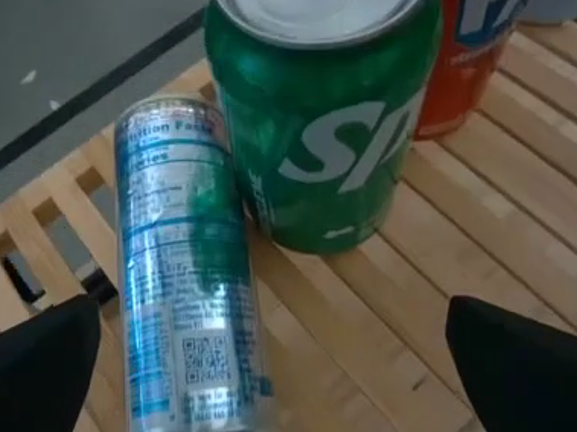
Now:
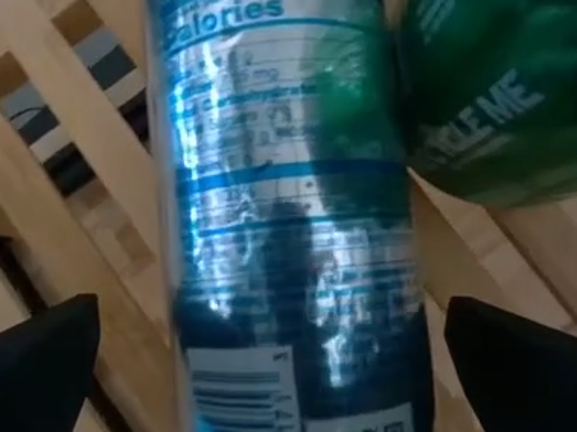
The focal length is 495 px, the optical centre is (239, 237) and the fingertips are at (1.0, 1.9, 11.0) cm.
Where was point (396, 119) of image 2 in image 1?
[235, 207]
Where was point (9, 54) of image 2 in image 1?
[51, 198]
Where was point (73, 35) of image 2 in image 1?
[88, 188]
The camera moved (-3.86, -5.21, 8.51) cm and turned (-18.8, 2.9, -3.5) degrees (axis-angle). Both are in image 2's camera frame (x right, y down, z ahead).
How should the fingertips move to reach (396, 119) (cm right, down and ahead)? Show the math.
In image 1: (235, 207)
Lens distortion: small
Corrected for the turn = (235, 207) rotated by (18.8, -2.9, 3.5) degrees = (216, 33)
Parallax in x = 216 − 396 = -180 px
Pixels from centre = 216 − 239 = -23 px
Depth = (focal length × move right − pixels from centre × move ahead) ÷ parallax = (495 × (-3.86) − (-23) × 8.51) ÷ (-180) = (-1910.7 − (-195.73)) ÷ (-180) = -1714.97 ÷ (-180) = 9.5 cm
Right of the camera = (x − centre x) × depth ÷ focal length = (396 − 239) × 9.5 ÷ 495 = 3.0 cm
Down from the camera = (y − centre y) × depth ÷ focal length = (119 − 237) × 9.5 ÷ 495 = -2.3 cm
From the fingertips = (right, down, depth) − fingertips = (3.0, -2.3, 9.5) − (1.0, 1.9, 11.0) = (2.0, -4.2, -1.5) cm
Is that point where the fingertips would close? no
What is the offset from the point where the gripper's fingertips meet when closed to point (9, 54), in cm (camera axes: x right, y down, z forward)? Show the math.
In image 1: (51, 198)
Lens distortion: small
Corrected for the turn = (51, 198) rotated by (18.8, -2.9, 3.5) degrees = (11, 7)
Parallax in y = 7 − 54 = -47 px
Pixels from centre = 7 − 237 = -230 px
Depth = (focal length × move down − pixels from centre × move ahead) ÷ parallax = (495 × (-5.21) − (-230) × 8.51) ÷ (-47) = (-2578.95 − (-1957.3)) ÷ (-47) = -621.65 ÷ (-47) = 13.2 cm
Right of the camera = (x − centre x) × depth ÷ focal length = (9 − 239) × 13.2 ÷ 495 = -6.1 cm
Down from the camera = (y − centre y) × depth ÷ focal length = (54 − 237) × 13.2 ÷ 495 = -4.9 cm
From the fingertips = (right, down, depth) − fingertips = (-6.1, -4.9, 13.2) − (1.0, 1.9, 11.0) = (-7.1, -6.8, 2.2) cm
Is that point where the fingertips would close? no
